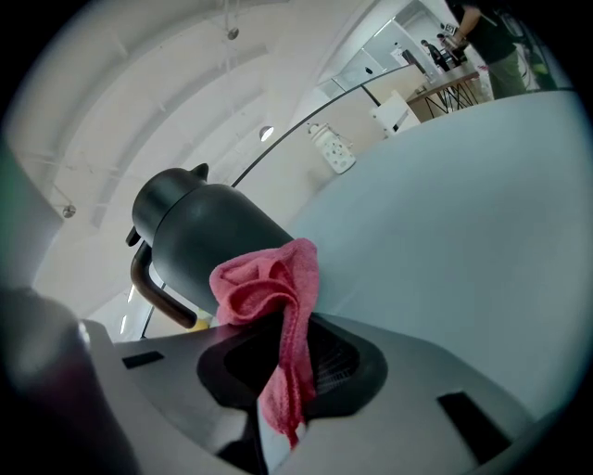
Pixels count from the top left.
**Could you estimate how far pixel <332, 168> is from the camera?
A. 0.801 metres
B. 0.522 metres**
B

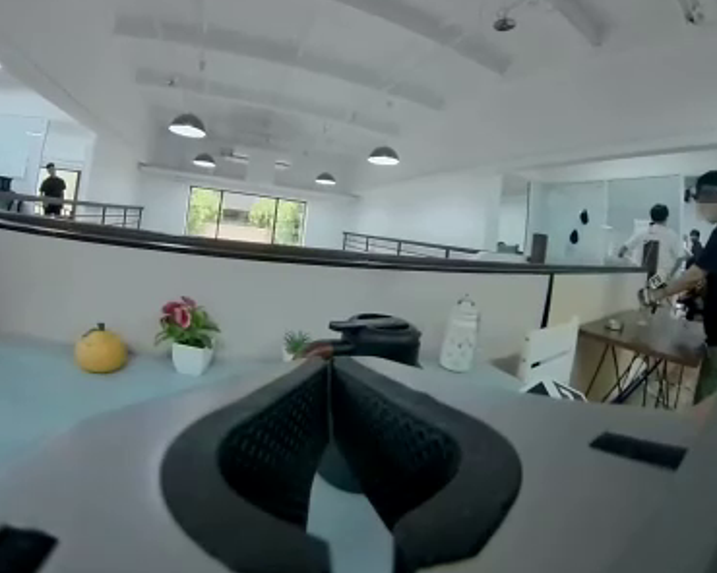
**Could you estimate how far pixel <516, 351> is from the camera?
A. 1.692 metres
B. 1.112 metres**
B

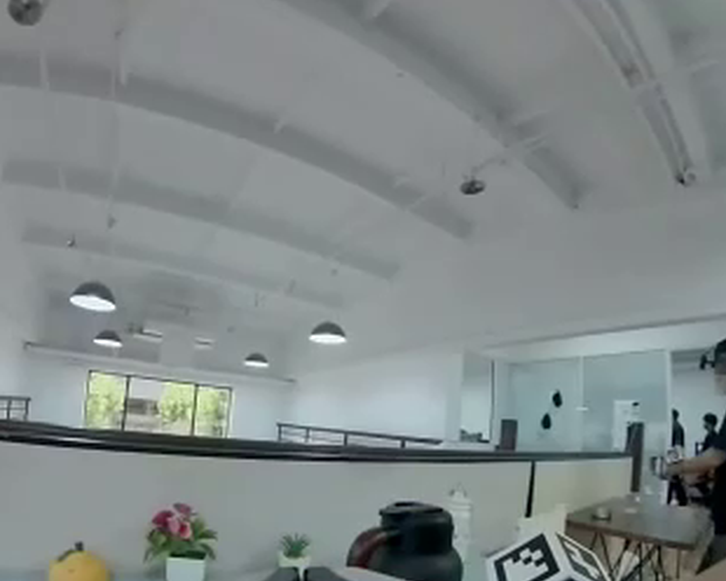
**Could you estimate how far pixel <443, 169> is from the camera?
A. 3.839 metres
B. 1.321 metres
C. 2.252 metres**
A

